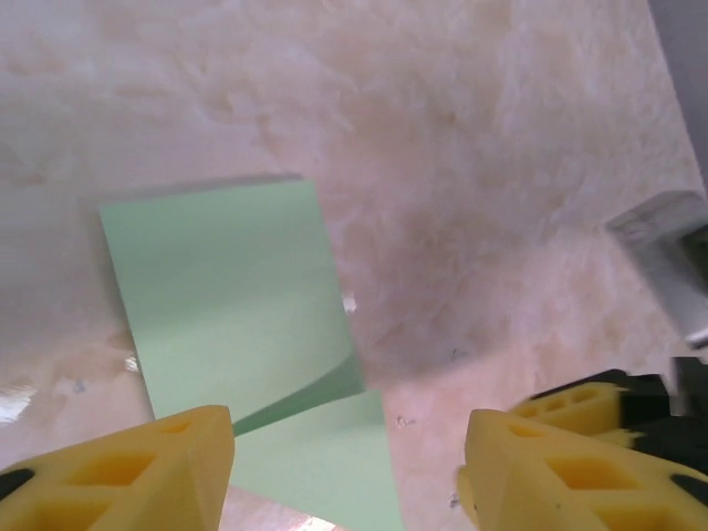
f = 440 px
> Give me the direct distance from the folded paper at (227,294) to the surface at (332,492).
10.5 centimeters.
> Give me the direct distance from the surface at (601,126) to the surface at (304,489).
38.9 centimeters.
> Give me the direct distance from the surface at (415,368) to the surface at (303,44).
18.7 centimeters.
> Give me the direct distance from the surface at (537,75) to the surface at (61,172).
34.3 centimeters.
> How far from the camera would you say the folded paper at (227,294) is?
19.3 centimeters.
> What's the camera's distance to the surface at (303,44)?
23.5 centimeters.
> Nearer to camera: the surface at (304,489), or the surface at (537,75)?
The surface at (304,489).
